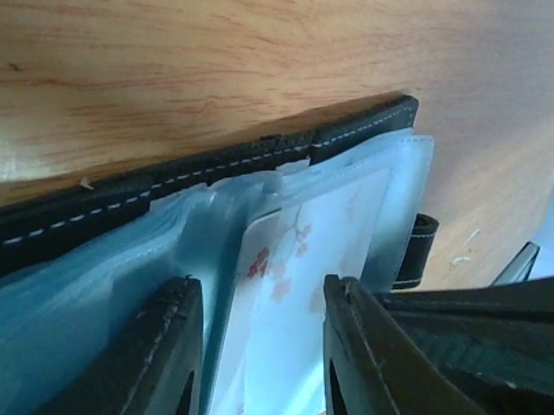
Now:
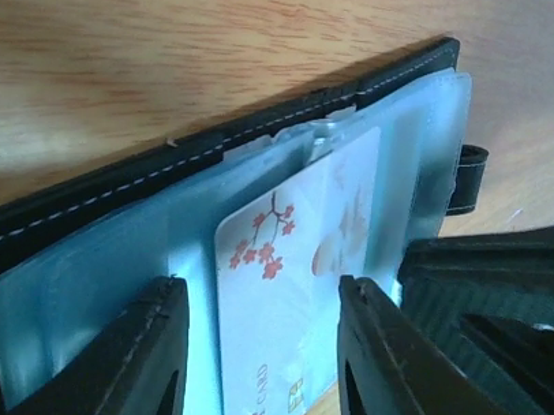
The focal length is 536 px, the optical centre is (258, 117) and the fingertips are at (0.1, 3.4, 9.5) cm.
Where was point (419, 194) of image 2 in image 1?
[368, 269]
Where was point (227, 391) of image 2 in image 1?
out of view
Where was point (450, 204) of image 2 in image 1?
[398, 277]
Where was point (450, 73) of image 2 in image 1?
[410, 133]
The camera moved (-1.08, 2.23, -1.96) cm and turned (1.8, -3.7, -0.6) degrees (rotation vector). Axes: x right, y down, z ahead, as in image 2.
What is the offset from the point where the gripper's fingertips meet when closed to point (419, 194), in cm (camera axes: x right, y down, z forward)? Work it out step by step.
Match in image 1: (368, 269)
Lens distortion: small
Without the rotation = (368, 269) rotated by (-1.8, 3.7, 0.6) degrees = (404, 291)
Disparity in y = 291 - 194 = 97 px
Pixels from centre = 291 - 117 = 174 px
Depth = (focal length * move down - pixels from centre * move ahead) / disparity = (536 * 2.23 - 174 * (-1.96)) / 97 = (1195.28 - (-341.04)) / 97 = 1536.32 / 97 = 15.8 cm
Right of the camera = (x - centre x) * depth / focal length = (419 - 258) * 15.8 / 536 = 4.7 cm
Down from the camera = (y - centre y) * depth / focal length = (194 - 117) * 15.8 / 536 = 2.3 cm
From the fingertips = (right, down, depth) - fingertips = (4.7, 2.3, 15.8) - (0.1, 3.4, 9.5) = (4.6, -1.1, 6.3) cm
Would the fingertips close on that exact spot? no
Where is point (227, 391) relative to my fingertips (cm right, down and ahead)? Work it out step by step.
Match in image 1: out of view, so can't triangulate
Estimated depth: about 11.8 cm
Right of the camera = (x - centre x) * depth / focal length = (227 - 258) * 11.8 / 536 = -0.7 cm
Down from the camera = (y - centre y) * depth / focal length = (391 - 117) * 11.8 / 536 = 6.0 cm
From the fingertips = (right, down, depth) - fingertips = (-0.7, 6.0, 11.8) - (0.1, 3.4, 9.5) = (-0.8, 2.6, 2.3) cm
Would the fingertips close on that exact spot? no
